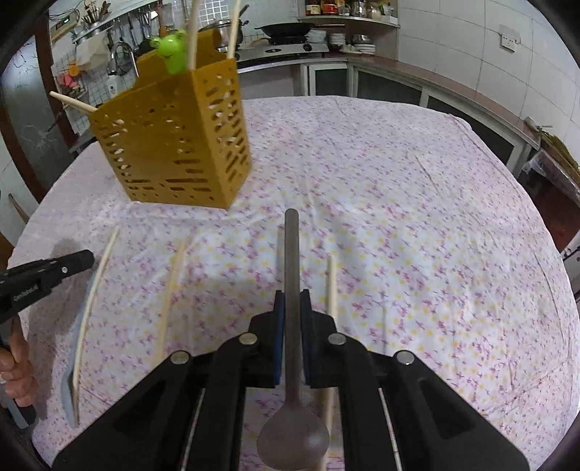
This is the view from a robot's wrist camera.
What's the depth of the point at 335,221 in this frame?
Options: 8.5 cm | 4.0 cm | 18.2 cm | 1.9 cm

18.2 cm

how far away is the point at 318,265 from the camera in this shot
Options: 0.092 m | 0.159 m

0.159 m

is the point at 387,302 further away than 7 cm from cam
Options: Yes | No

Yes

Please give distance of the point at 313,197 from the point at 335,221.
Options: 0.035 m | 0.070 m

0.035 m

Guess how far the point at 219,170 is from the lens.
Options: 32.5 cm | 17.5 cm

17.5 cm

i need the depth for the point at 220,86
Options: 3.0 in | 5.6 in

5.6 in

